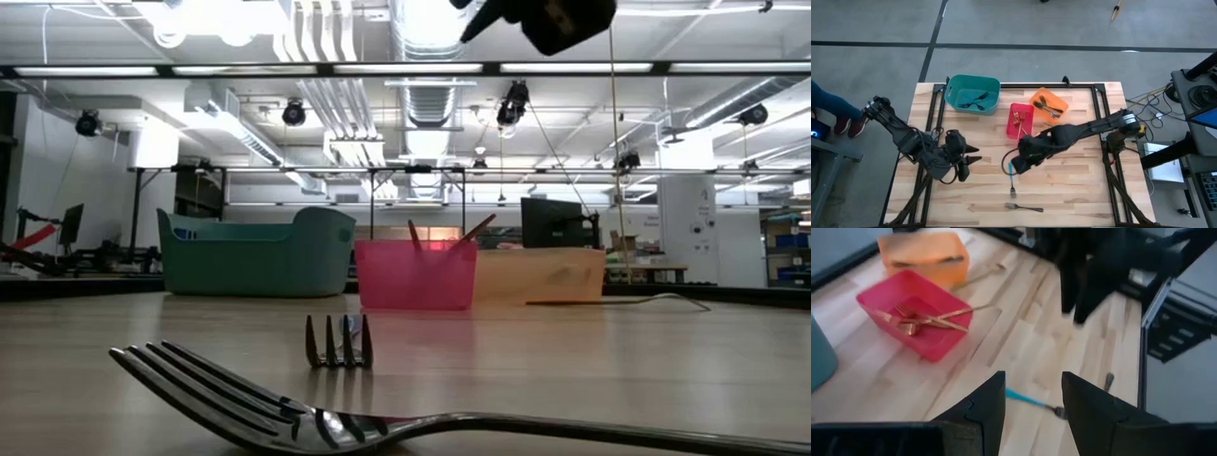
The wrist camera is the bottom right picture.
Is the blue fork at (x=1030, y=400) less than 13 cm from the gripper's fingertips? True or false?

False

